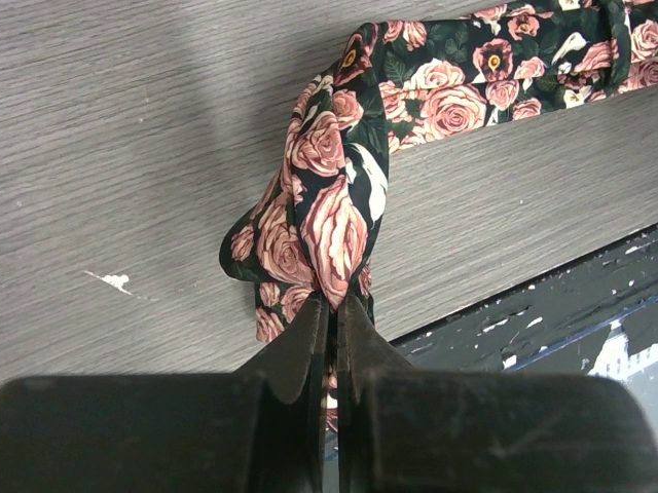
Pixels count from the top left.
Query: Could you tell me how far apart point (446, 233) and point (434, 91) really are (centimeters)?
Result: roughly 8.5 cm
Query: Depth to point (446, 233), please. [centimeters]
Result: roughly 26.9 cm
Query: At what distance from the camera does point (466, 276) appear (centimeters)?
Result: roughly 28.3 cm
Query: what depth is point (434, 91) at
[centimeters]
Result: roughly 22.4 cm
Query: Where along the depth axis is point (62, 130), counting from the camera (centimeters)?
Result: roughly 19.3 cm
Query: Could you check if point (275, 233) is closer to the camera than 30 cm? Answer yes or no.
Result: yes
